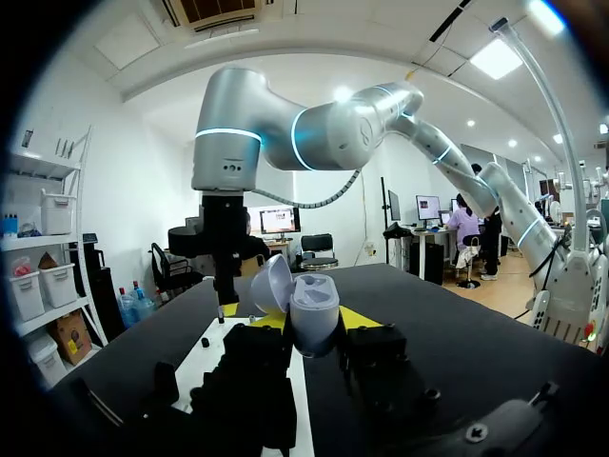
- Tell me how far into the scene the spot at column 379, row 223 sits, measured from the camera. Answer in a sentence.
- The distance from the camera to the spot at column 379, row 223 is 9.9 feet.
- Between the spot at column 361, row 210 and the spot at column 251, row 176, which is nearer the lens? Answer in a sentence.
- The nearer to the camera, of the spot at column 251, row 176 and the spot at column 361, row 210, is the spot at column 251, row 176.
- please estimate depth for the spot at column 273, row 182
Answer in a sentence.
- From the lens, the spot at column 273, row 182 is about 9.4 feet away.
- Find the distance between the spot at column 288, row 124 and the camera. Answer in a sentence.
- Relative to the camera, the spot at column 288, row 124 sits at a depth of 0.8 feet.
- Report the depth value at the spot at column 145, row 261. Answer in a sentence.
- Relative to the camera, the spot at column 145, row 261 sits at a depth of 5.7 feet.
